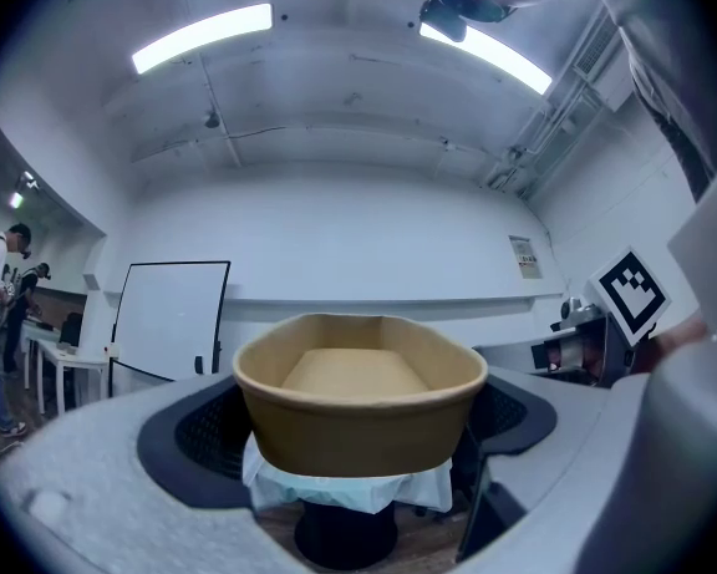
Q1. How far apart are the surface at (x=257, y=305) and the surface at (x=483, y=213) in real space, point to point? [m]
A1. Approximately 2.62m

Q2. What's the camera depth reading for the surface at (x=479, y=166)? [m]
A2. Approximately 1.91m

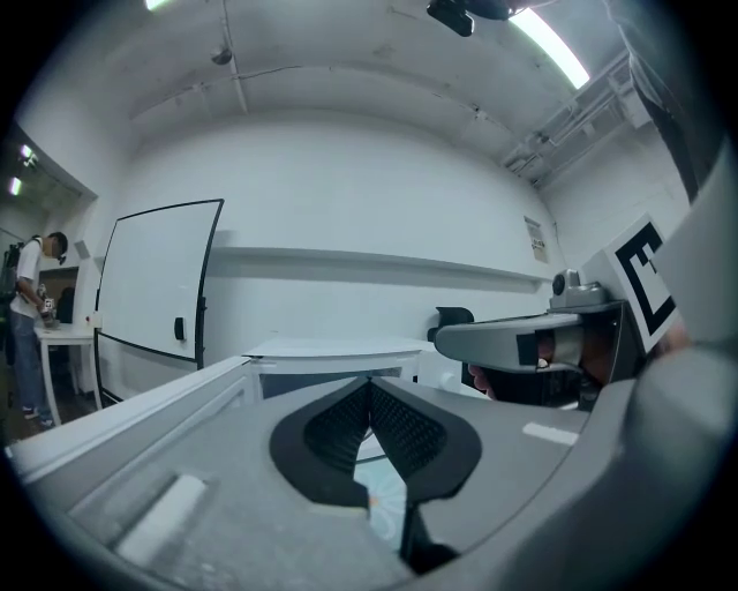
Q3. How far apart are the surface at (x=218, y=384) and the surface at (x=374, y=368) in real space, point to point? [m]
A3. Approximately 0.26m

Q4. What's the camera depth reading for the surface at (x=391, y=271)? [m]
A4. Approximately 1.23m

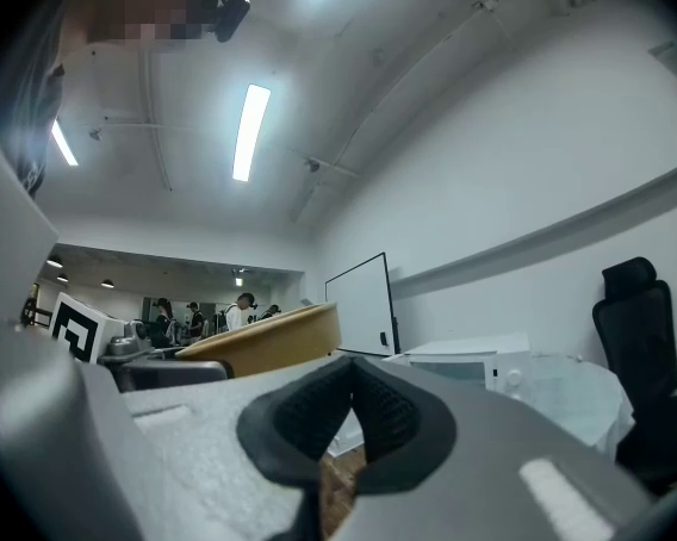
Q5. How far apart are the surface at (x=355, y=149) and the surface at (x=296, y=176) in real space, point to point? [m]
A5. Approximately 0.98m

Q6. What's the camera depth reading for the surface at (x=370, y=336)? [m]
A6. Approximately 1.59m

